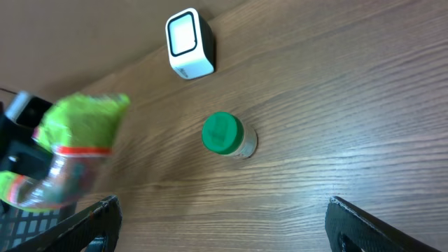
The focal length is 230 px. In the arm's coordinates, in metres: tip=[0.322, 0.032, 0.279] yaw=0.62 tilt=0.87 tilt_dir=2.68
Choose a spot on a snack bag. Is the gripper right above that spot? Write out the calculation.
Snack bag: at (75, 132)
Going straight down, the gripper lands at: (316, 201)
Error right in the picture ≈ -0.197 m
Error up in the picture ≈ 0.068 m
Picture right, in the arm's axes = (cos(yaw), sin(yaw)) = (cos(0.62), sin(0.62)) = (0.814, 0.581)
Picture up, in the arm's axes = (-sin(yaw), cos(yaw)) = (-0.581, 0.814)
Move = error right × picture right + error up × picture up = -0.197 × (0.814, 0.581) + 0.068 × (-0.581, 0.814) = (-0.200, -0.059) m
Goal = tip + move = (0.322, 0.032) + (-0.200, -0.059) = (0.122, -0.027) m
Length of the move = √((-0.200)² + (-0.059)²) = 0.209 m
Lined up (within 0.02 m)? 0.209 ≥ 0.02, so no
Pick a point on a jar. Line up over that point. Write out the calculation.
Jar: at (229, 136)
Going straight down, the gripper lands at: (316, 201)
Error right in the picture ≈ -0.104 m
Error up in the picture ≈ 0.094 m
Picture right, in the arm's axes = (cos(yaw), sin(yaw)) = (cos(0.62), sin(0.62)) = (0.814, 0.581)
Picture up, in the arm's axes = (-sin(yaw), cos(yaw)) = (-0.581, 0.814)
Move = error right × picture right + error up × picture up = -0.104 × (0.814, 0.581) + 0.094 × (-0.581, 0.814) = (-0.139, 0.016) m
Goal = tip + move = (0.322, 0.032) + (-0.139, 0.016) = (0.183, 0.048) m
Length of the move = √((-0.139)² + 0.016²) = 0.140 m
Already lined up (within 0.02 m)? 0.140 ≥ 0.02, so no
